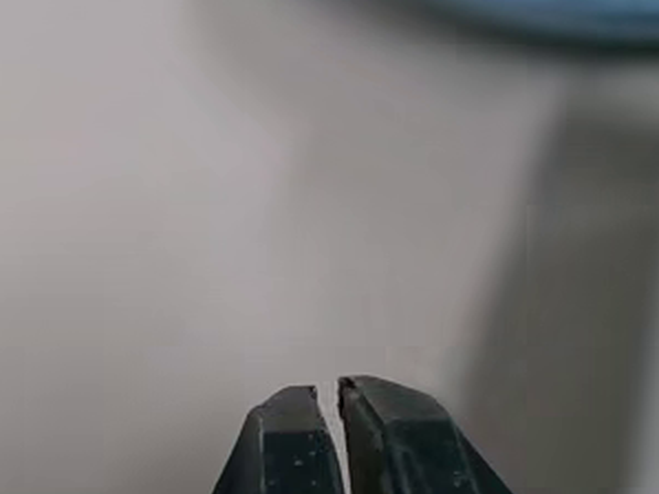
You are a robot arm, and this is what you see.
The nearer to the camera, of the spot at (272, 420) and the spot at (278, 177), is the spot at (272, 420).
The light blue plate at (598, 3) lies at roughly 8 inches from the camera.
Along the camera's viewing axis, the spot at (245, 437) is 3 inches out.
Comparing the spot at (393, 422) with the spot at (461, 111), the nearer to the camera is the spot at (393, 422).
